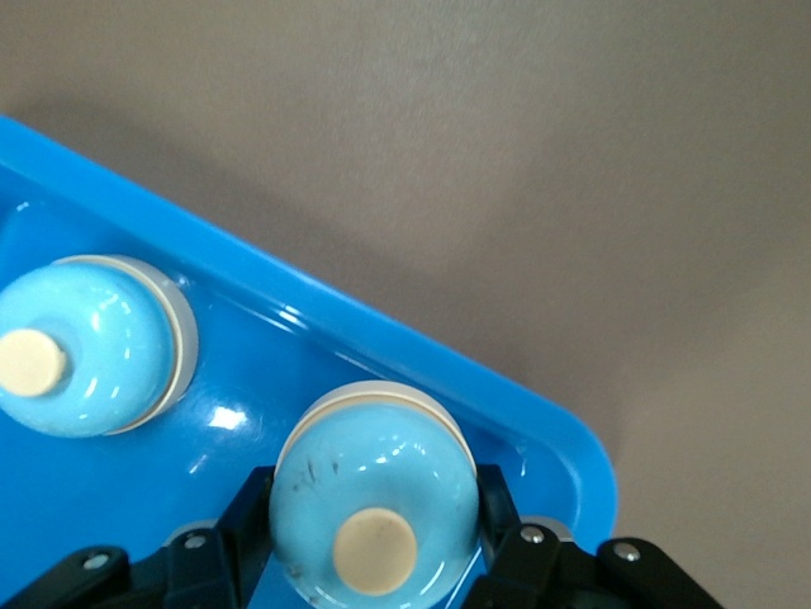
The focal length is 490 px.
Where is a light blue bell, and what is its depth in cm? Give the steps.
Position in the image: (374, 489)
Edge pixels: (270, 494), (478, 494)
Apparent size = 478 - 270 = 208 px
True size ≈ 5.5 cm
Distance = focal length × true size / apparent size = 490 × 5.5 / 208 = 13.0 cm
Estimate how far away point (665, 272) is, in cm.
18.4
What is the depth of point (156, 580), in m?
0.105
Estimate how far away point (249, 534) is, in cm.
12.5
